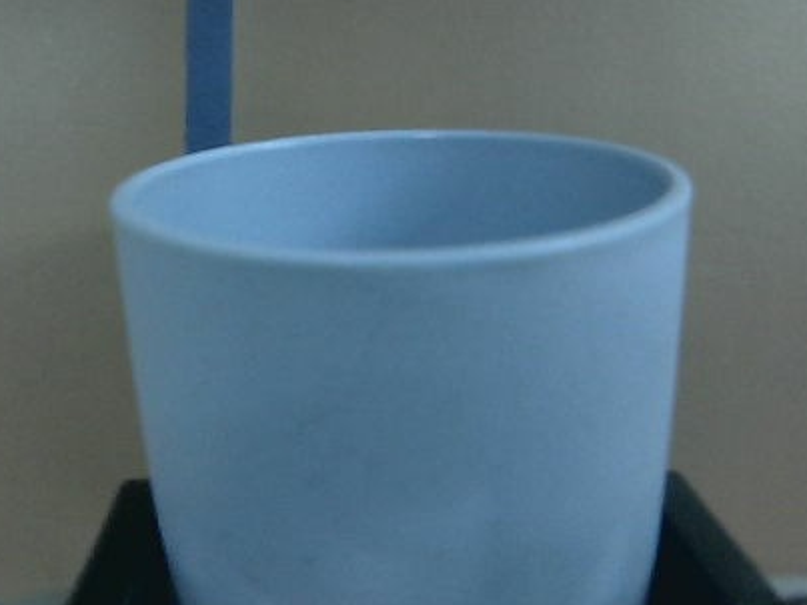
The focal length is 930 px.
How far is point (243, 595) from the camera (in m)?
0.133
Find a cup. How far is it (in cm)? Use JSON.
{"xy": [405, 377], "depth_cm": 12.8}
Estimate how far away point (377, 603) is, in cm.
13.0
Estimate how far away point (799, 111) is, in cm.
22.5
